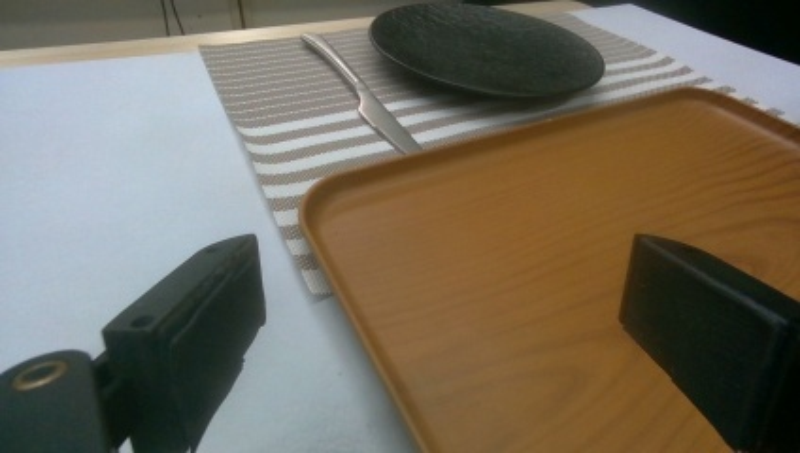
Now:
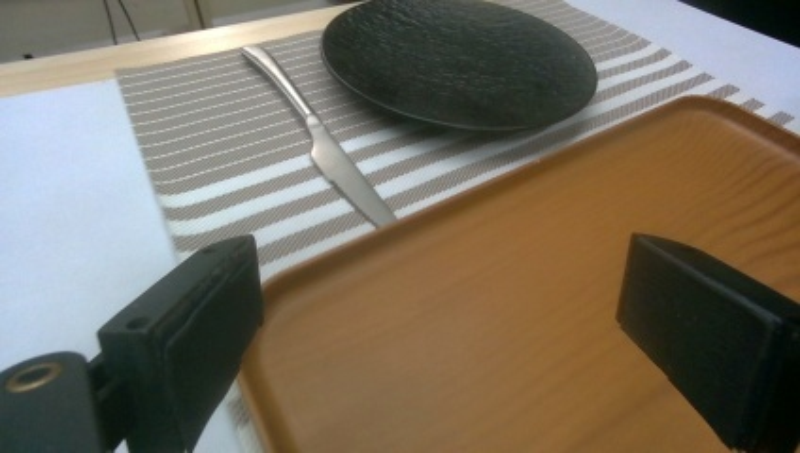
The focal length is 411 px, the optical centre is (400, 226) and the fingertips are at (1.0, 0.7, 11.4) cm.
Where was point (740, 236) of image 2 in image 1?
[733, 197]
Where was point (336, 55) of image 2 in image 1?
[382, 40]
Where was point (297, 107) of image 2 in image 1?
[347, 77]
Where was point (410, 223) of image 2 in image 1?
[437, 153]
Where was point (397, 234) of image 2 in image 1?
[427, 161]
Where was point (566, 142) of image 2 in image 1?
[576, 112]
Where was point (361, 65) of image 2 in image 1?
[402, 49]
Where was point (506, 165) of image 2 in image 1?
[523, 124]
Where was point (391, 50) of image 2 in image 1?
[427, 42]
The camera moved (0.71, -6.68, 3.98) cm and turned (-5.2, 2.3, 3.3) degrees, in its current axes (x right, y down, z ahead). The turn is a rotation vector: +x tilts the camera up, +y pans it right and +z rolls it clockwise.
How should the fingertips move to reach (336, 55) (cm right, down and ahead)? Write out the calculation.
Same point in image 1: (382, 40)
Lens distortion: small
Corrected for the turn = (382, 40) rotated by (5.2, -2.3, -3.3) degrees = (352, -6)
Parallax in y = -6 − 55 = -61 px
Pixels from centre = -6 − 226 = -232 px
Depth = (focal length × move down − pixels from centre × move ahead) ÷ parallax = (411 × (-6.68) − (-232) × 3.98) ÷ (-61) = (-2745.48 − (-923.36)) ÷ (-61) = -1822.12 ÷ (-61) = 29.9 cm
Right of the camera = (x − centre x) × depth ÷ focal length = (336 − 400) × 29.9 ÷ 411 = -4.7 cm
Down from the camera = (y − centre y) × depth ÷ focal length = (55 − 226) × 29.9 ÷ 411 = -12.4 cm
From the fingertips = (right, down, depth) − fingertips = (-4.7, -12.4, 29.9) − (1.0, 0.7, 11.4) = (-5.7, -13.1, 18.5) cm
If I closed now, would that point be between the fingertips? no
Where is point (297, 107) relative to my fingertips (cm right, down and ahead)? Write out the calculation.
Same point in image 1: (347, 77)
Lens distortion: small
Corrected for the turn = (347, 77) rotated by (5.2, -2.3, -3.3) degrees = (318, 36)
Parallax in y = 36 − 107 = -71 px
Pixels from centre = 36 − 226 = -190 px
Depth = (focal length × move down − pixels from centre × move ahead) ÷ parallax = (411 × (-6.68) − (-190) × 3.98) ÷ (-71) = (-2745.48 − (-756.2)) ÷ (-71) = -1989.28 ÷ (-71) = 28.0 cm
Right of the camera = (x − centre x) × depth ÷ focal length = (297 − 400) × 28.0 ÷ 411 = -7.0 cm
Down from the camera = (y − centre y) × depth ÷ focal length = (107 − 226) × 28.0 ÷ 411 = -8.1 cm
From the fingertips = (right, down, depth) − fingertips = (-7.0, -8.1, 28.0) − (1.0, 0.7, 11.4) = (-8.0, -8.8, 16.6) cm
If I closed now, would that point be between the fingertips? no
